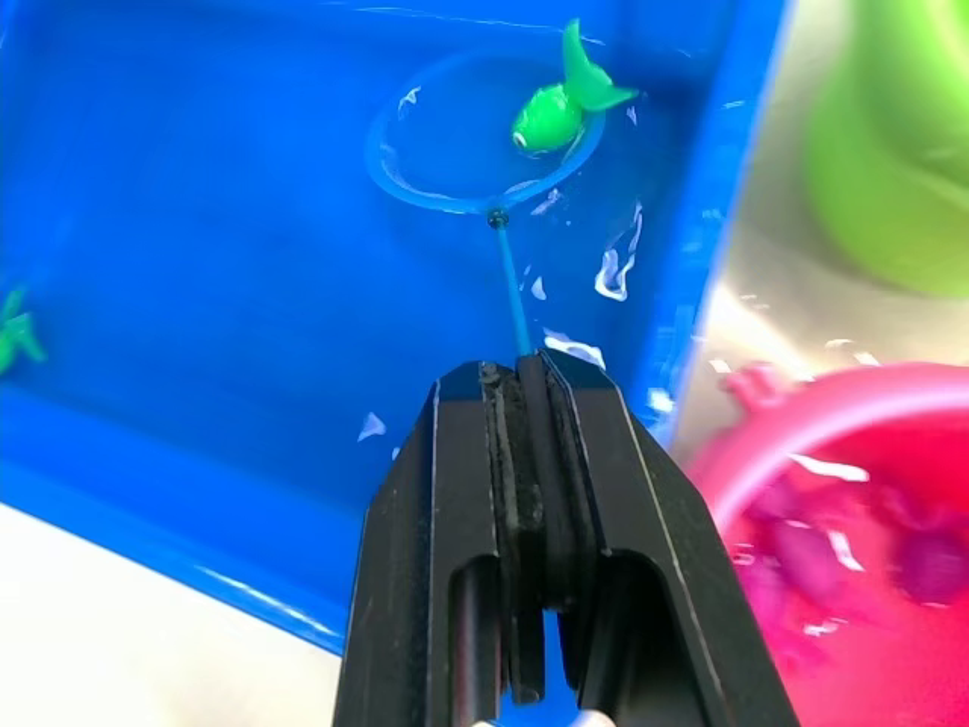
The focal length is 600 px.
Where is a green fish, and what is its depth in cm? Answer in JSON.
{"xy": [559, 103], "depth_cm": 16.8}
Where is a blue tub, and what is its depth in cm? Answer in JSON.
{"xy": [229, 303], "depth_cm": 20.1}
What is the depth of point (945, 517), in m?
0.16
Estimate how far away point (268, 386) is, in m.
0.19
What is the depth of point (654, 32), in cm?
16.6
